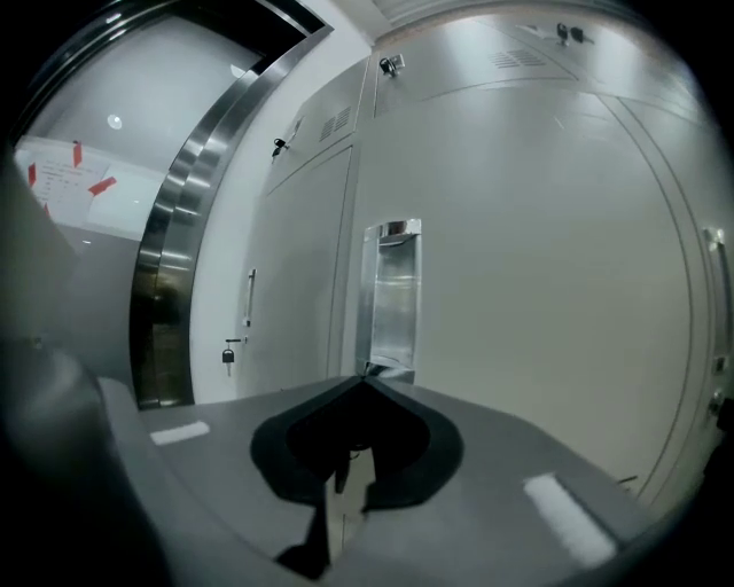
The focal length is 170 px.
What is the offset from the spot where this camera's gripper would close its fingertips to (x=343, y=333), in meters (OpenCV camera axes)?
(-0.014, -0.017, 0.042)

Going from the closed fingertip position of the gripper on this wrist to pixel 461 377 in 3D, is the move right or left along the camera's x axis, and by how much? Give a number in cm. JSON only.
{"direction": "right", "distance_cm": 6.4}

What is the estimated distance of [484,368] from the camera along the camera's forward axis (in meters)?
0.09

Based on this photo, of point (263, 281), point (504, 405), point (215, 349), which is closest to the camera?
point (504, 405)

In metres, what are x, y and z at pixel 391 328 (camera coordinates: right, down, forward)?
(0.018, 0.028, 0.130)

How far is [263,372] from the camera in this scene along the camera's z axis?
0.749ft

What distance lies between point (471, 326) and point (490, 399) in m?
0.05

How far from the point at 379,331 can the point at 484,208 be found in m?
0.12

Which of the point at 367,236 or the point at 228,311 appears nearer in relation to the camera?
the point at 367,236

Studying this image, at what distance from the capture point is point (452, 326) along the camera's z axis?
100 mm

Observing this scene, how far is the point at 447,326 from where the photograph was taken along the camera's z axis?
0.10 metres

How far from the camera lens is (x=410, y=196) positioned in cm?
12.9

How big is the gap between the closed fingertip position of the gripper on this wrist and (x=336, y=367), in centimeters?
4.8

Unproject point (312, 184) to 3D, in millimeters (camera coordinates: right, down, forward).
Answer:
(-80, -156, 220)

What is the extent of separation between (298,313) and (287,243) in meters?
0.11

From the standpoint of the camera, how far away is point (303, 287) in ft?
0.62

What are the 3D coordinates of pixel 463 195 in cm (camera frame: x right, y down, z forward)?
(6.8, -6.9, 10.4)

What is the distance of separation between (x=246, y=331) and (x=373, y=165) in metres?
0.34

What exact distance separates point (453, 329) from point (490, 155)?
0.13m

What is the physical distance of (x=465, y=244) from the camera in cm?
10.1

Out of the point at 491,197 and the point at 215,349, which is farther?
the point at 215,349

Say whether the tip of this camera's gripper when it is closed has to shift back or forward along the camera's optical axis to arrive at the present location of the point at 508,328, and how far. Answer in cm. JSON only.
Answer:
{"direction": "back", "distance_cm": 2.6}

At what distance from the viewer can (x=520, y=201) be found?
8.2cm

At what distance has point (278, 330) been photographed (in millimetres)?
212

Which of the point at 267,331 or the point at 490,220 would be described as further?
the point at 267,331

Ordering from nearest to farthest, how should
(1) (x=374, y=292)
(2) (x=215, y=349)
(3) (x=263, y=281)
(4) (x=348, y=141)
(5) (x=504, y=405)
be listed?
(5) (x=504, y=405), (1) (x=374, y=292), (4) (x=348, y=141), (3) (x=263, y=281), (2) (x=215, y=349)

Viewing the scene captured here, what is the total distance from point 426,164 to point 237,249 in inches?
16.37
